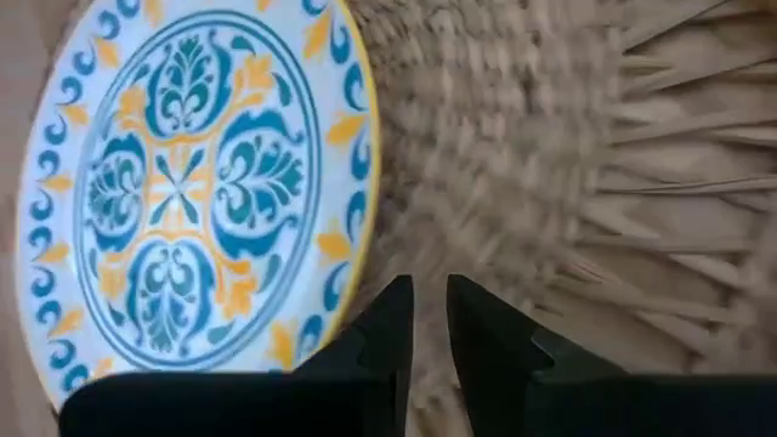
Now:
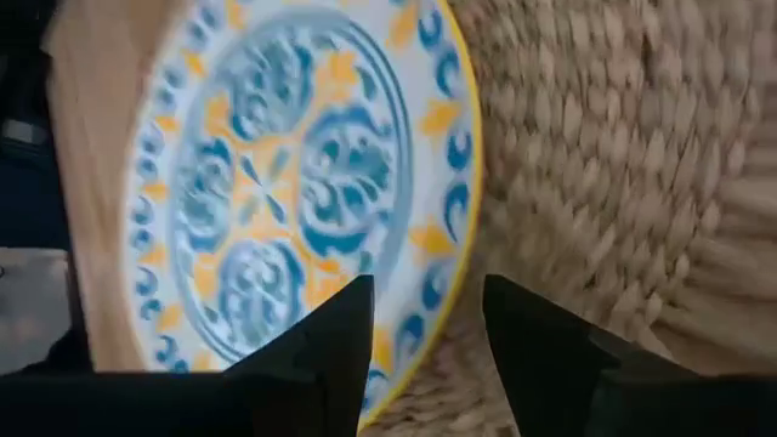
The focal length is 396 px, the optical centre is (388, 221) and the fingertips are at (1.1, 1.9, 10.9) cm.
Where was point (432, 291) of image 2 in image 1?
[332, 292]
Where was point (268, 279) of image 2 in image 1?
[178, 280]
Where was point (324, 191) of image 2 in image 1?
[237, 193]
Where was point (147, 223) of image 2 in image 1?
[47, 219]
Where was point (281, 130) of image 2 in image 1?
[196, 129]
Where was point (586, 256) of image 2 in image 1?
[472, 261]
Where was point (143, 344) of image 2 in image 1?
[35, 349]
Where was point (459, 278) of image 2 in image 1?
[354, 280]
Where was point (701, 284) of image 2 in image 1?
[563, 289]
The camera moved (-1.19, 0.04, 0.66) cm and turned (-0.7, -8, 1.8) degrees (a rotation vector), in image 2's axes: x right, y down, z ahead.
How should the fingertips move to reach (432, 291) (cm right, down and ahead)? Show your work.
Same point in image 1: (332, 292)
Lens distortion: small
With the camera's turn undone = (332, 292) rotated by (0.7, 8, -1.8) degrees = (390, 287)
Parallax in x = 390 − 432 = -42 px
Pixels from centre = 390 − 388 = 2 px
Depth = (focal length × move right − pixels from centre × move ahead) / parallax = (396 × (-1.19) − 2 × 0.66) / (-42) = (-471.24 − 1.32) / (-42) = -472.56 / (-42) = 11.3 cm
Right of the camera = (x − centre x) × depth / focal length = (432 − 388) × 11.3 / 396 = 1.3 cm
Down from the camera = (y − centre y) × depth / focal length = (291 − 221) × 11.3 / 396 = 2.0 cm
From the fingertips = (right, down, depth) − fingertips = (1.3, 2.0, 11.3) − (1.1, 1.9, 10.9) = (0.2, 0.1, 0.4) cm
Between the fingers? yes
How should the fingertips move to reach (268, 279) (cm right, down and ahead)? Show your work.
Same point in image 1: (178, 280)
Lens distortion: small
With the camera's turn undone = (178, 280) rotated by (0.7, 8, -1.8) degrees = (246, 277)
Parallax in x = 246 − 268 = -22 px
Pixels from centre = 246 − 388 = -142 px
Depth = (focal length × move right − pixels from centre × move ahead) / parallax = (396 × (-1.19) − (-142) × 0.66) / (-22) = (-471.24 − (-93.72)) / (-22) = -377.52 / (-22) = 17.2 cm
Right of the camera = (x − centre x) × depth / focal length = (268 − 388) × 17.2 / 396 = -5.2 cm
Down from the camera = (y − centre y) × depth / focal length = (279 − 221) × 17.2 / 396 = 2.5 cm
From the fingertips = (right, down, depth) − fingertips = (-5.2, 2.5, 17.2) − (1.1, 1.9, 10.9) = (-6.3, 0.6, 6.3) cm
Between the fingers? no
